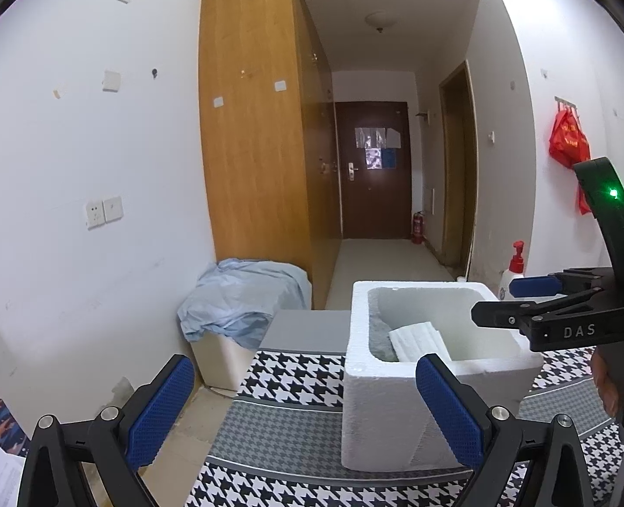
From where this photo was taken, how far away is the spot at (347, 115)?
roughly 348 centimeters
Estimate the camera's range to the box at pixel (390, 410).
roughly 18 centimeters
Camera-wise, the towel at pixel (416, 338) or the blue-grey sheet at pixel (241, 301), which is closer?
the towel
